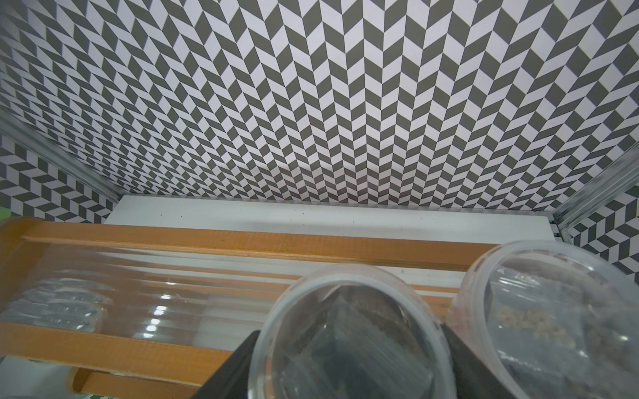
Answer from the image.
Q: The spot at (x=502, y=113) — depth? Measure in inches.
A: 12.8 inches
Q: Quick check: how far is the spot at (x=591, y=184) from the spot at (x=246, y=254)? Measure in inches.
A: 23.4 inches
Q: Is the spot at (x=336, y=247) farther from the camera than the spot at (x=83, y=24)?
A: no
Q: Work out how far the spot at (x=246, y=254) is from the camera's viewpoint. Measure in inches.
A: 7.5 inches
Q: I'd like the distance from the camera to the spot at (x=591, y=184). Measure in inches.
A: 16.0 inches
Q: Estimate the camera's range to the spot at (x=493, y=380). Measure in inches.
A: 2.4 inches
Q: How much distance separates the camera from the spot at (x=219, y=178)? Measure in inches.
A: 21.6 inches
